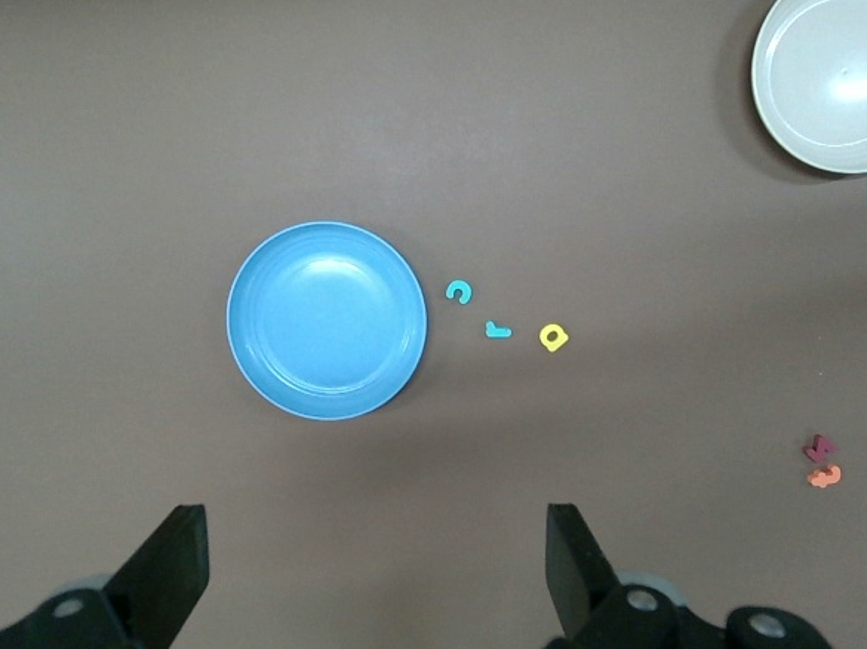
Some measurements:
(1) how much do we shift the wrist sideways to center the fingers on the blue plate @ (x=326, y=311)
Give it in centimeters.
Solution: 8.0 cm left
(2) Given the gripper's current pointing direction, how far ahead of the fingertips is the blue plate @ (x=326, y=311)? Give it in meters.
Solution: Approx. 0.423 m
